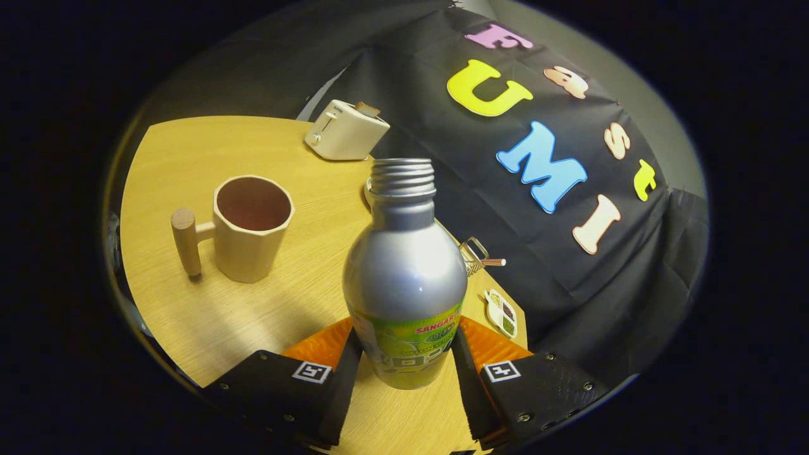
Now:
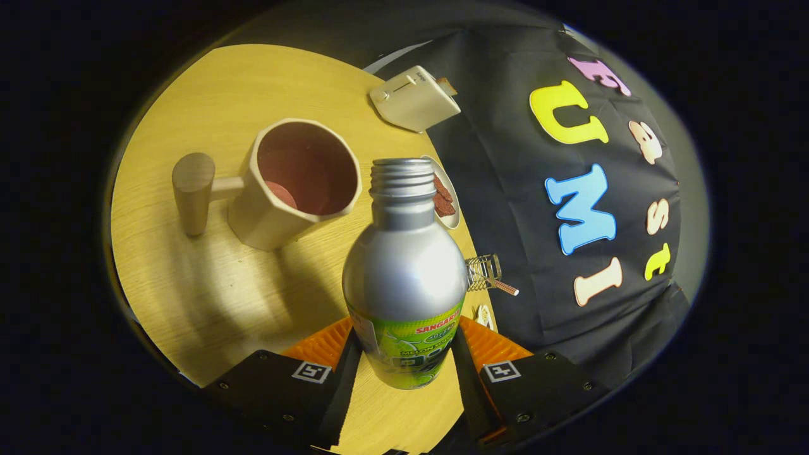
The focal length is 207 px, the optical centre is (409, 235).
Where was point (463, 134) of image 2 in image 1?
[406, 145]
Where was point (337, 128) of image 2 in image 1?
[285, 179]
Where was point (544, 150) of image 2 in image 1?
[482, 129]
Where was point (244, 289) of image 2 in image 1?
[241, 314]
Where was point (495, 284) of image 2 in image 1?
[483, 262]
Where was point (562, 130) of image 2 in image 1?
[488, 105]
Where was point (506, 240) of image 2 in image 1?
[488, 224]
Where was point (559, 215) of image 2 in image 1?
[524, 180]
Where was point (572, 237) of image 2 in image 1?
[548, 194]
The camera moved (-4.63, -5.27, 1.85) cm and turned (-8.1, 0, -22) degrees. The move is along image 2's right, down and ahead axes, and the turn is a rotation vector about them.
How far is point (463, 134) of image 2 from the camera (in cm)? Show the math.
In image 1: (406, 145)
Lens distortion: too large to triangulate
Depth by eye ≈ 65.9 cm
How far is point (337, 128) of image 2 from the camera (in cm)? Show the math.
In image 1: (285, 179)
Lens distortion: too large to triangulate
Depth by eye ≈ 29.1 cm
